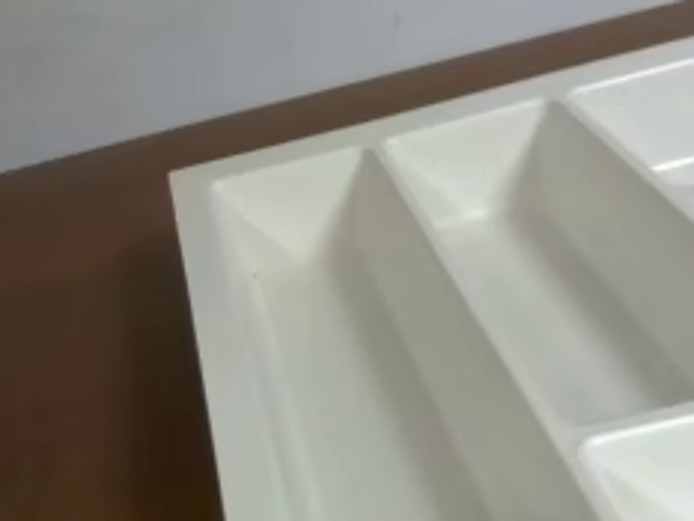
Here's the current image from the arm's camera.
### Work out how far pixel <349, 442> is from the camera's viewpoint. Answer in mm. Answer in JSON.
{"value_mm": 347}

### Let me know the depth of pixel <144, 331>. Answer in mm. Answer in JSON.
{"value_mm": 422}

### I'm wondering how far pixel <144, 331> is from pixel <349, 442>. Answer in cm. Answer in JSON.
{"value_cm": 12.1}

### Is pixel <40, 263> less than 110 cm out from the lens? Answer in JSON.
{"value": true}

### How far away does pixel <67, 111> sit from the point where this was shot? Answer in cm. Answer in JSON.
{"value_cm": 58.3}

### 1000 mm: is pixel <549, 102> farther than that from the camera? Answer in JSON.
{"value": false}

